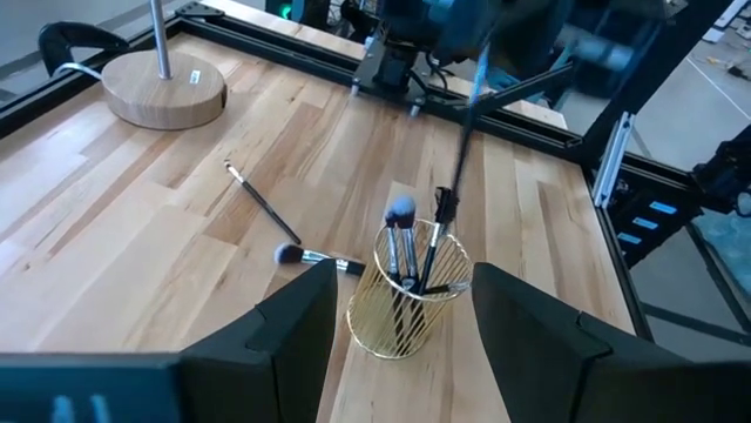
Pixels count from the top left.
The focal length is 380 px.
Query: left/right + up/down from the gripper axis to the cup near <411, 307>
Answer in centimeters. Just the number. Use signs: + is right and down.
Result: (1.4, 10.8)
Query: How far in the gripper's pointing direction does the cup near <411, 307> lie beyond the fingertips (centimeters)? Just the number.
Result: 14.9
